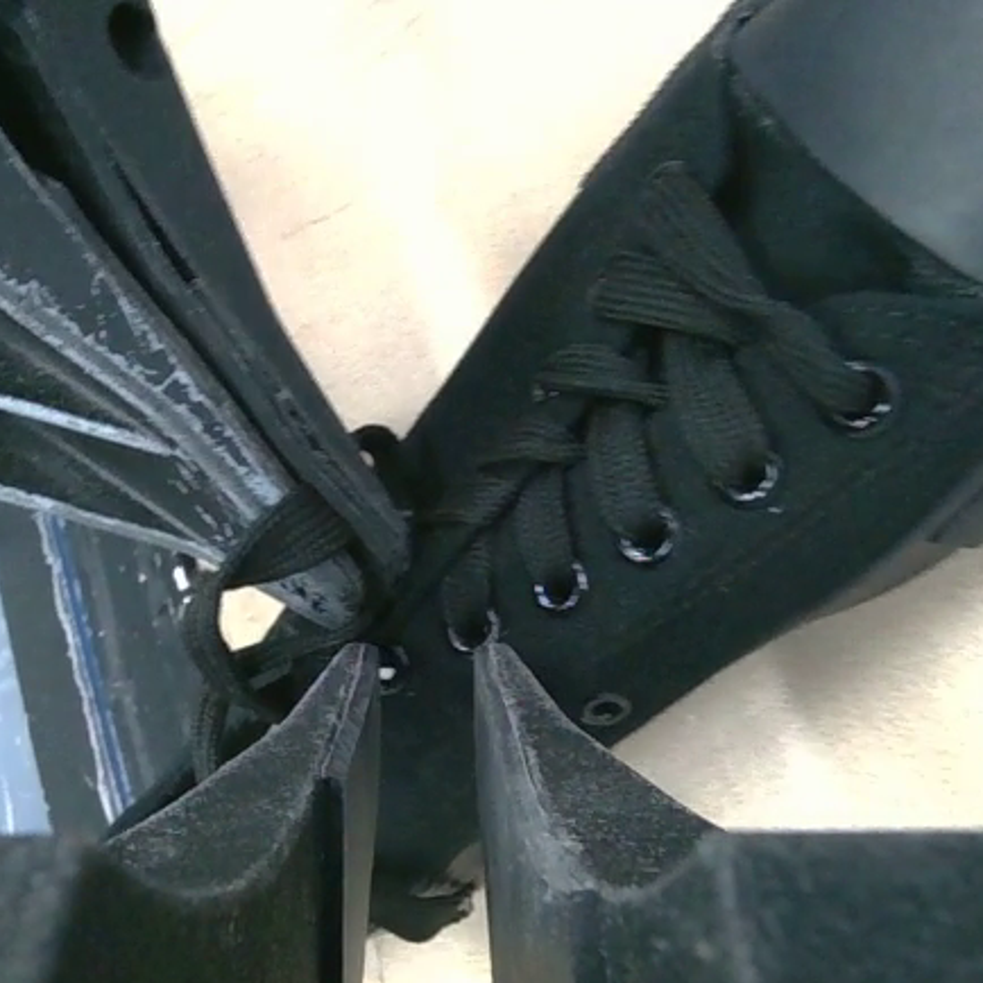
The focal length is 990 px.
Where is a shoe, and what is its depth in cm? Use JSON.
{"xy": [900, 238], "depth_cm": 12.3}
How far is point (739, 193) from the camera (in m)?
0.14
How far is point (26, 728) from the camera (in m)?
0.36
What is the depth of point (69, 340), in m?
0.12
